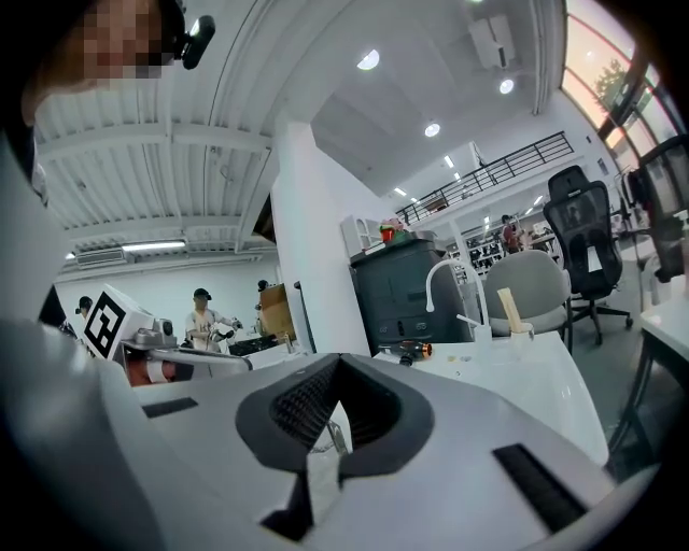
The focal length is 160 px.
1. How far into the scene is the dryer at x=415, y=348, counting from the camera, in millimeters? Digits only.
589
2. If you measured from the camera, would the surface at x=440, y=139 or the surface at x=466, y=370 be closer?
surface at x=466, y=370
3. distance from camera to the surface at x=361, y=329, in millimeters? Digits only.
968
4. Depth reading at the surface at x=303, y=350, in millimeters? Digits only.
1099
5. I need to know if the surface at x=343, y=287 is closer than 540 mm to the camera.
no
